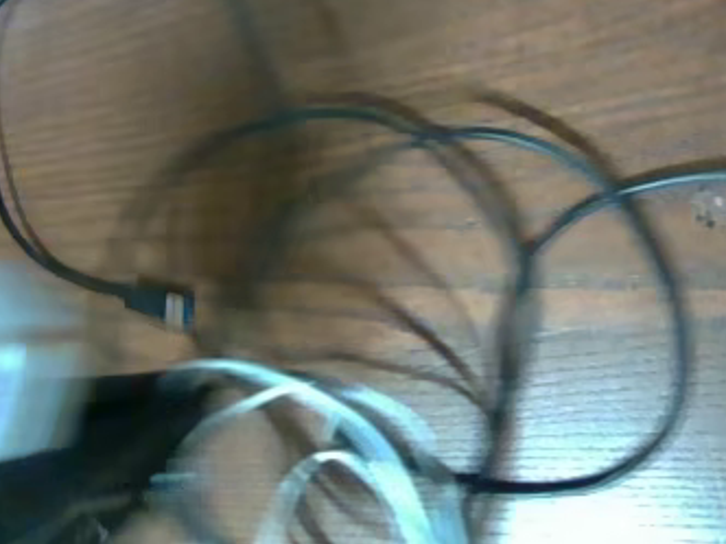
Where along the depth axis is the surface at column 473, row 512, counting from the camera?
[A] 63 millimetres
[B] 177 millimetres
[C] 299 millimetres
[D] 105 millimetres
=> C
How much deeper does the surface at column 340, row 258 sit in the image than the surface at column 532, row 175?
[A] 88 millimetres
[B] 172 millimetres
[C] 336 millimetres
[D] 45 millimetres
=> D
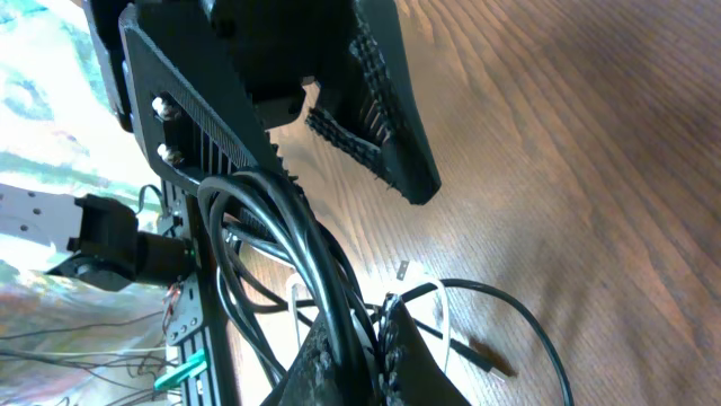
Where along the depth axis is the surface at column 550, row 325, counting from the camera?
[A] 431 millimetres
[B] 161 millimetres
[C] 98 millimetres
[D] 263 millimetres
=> D
